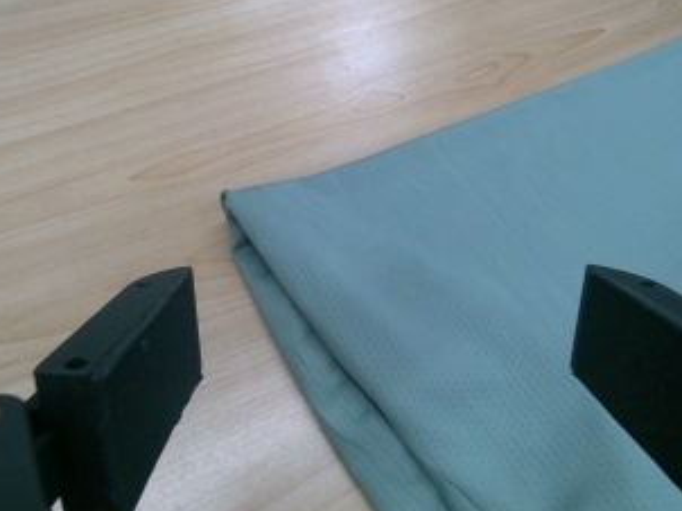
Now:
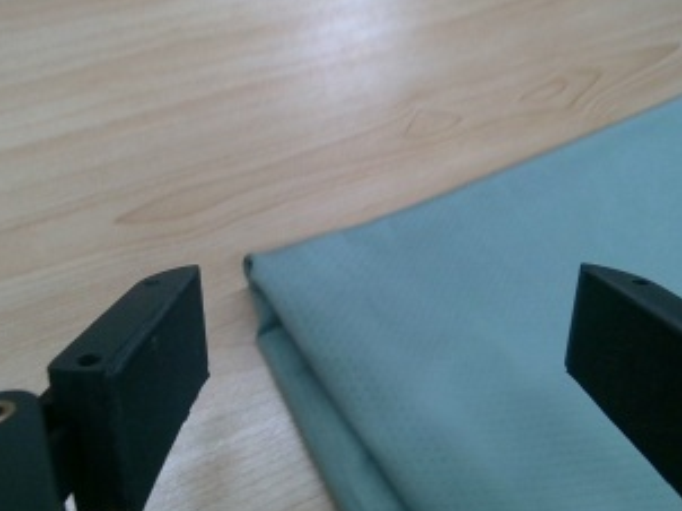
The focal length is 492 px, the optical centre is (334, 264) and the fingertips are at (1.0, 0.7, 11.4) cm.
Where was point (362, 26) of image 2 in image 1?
[326, 29]
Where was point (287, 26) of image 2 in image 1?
[265, 32]
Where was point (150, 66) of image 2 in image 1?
[156, 68]
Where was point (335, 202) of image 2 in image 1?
[298, 160]
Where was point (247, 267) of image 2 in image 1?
[222, 201]
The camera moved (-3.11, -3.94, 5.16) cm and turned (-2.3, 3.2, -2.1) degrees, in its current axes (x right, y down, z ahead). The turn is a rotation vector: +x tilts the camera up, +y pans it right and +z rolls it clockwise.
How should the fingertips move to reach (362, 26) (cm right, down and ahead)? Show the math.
Same point in image 1: (326, 29)
Lens distortion: small
Without the rotation = (326, 29) rotated by (2.3, -3.2, 2.1) degrees = (307, 3)
Shift in x = 307 - 362 = -55 px
Pixels from centre = 307 - 334 = -27 px
Depth = (focal length * move right - pixels from centre * move ahead) / shift = (492 * (-3.11) - (-27) * 5.16) / (-55) = (-1530.12 - (-139.32)) / (-55) = -1390.8 / (-55) = 25.3 cm
Right of the camera: about 1.4 cm
Down from the camera: about -12.4 cm
Offset = (right, down, depth) - fingertips = (1.4, -12.4, 25.3) - (1.0, 0.7, 11.4) = (0.4, -13.1, 13.9) cm
Is that point where the fingertips would close? no
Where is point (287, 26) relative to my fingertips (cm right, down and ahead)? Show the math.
Same point in image 1: (265, 32)
Lens distortion: small
Without the rotation = (265, 32) rotated by (2.3, -3.2, 2.1) degrees = (244, 2)
Shift in x = 244 - 287 = -43 px
Pixels from centre = 244 - 334 = -90 px
Depth = (focal length * move right - pixels from centre * move ahead) / shift = (492 * (-3.11) - (-90) * 5.16) / (-43) = (-1530.12 - (-464.4)) / (-43) = -1065.72 / (-43) = 24.8 cm
Right of the camera: about -2.4 cm
Down from the camera: about -12.2 cm
Offset = (right, down, depth) - fingertips = (-2.4, -12.2, 24.8) - (1.0, 0.7, 11.4) = (-3.4, -12.9, 13.4) cm
Is that point where the fingertips would close? no
